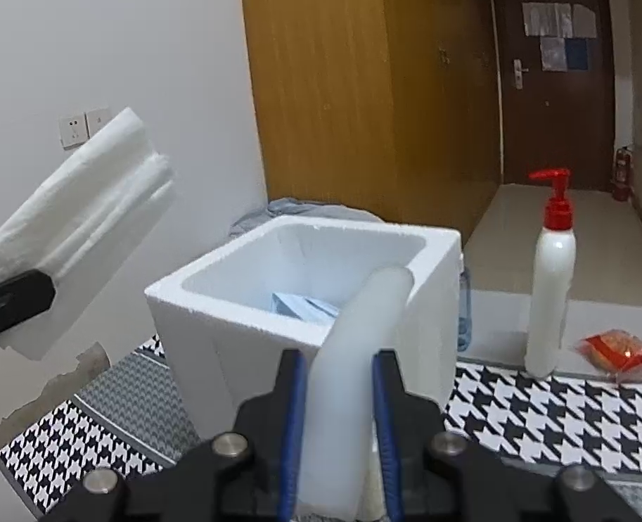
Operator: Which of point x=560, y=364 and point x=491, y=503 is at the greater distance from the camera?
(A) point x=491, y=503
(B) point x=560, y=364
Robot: (B)
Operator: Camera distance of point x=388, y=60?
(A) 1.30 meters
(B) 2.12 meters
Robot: (A)
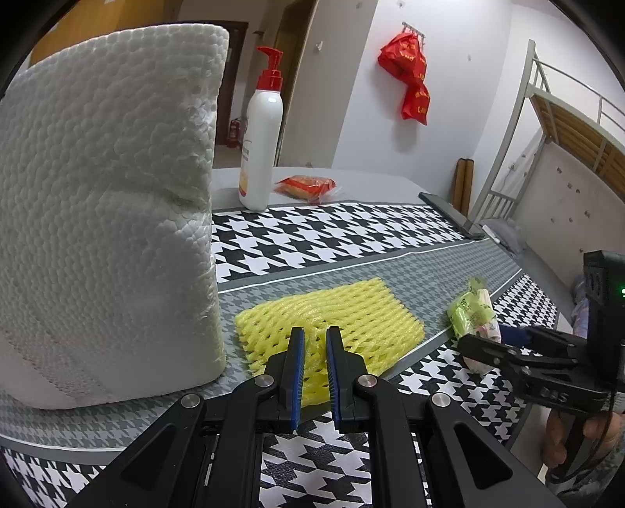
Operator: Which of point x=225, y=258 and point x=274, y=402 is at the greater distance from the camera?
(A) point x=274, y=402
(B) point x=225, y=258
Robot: (B)
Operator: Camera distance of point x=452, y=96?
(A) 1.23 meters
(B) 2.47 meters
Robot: (A)
